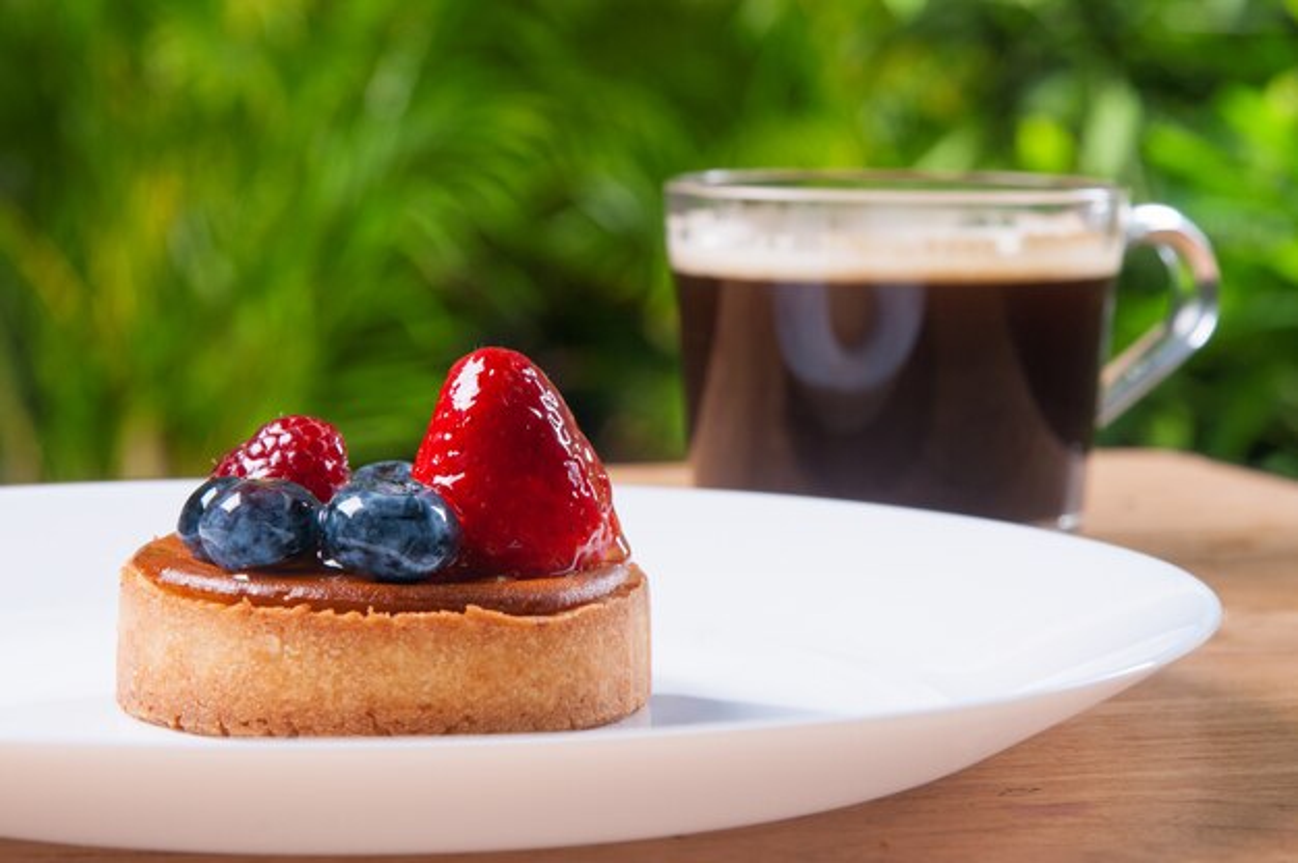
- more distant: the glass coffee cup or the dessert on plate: the glass coffee cup
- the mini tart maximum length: 76 millimeters
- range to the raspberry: 457 millimeters
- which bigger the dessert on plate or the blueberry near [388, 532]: the dessert on plate
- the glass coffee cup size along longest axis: 101 millimeters
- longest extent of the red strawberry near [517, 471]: 34 millimeters
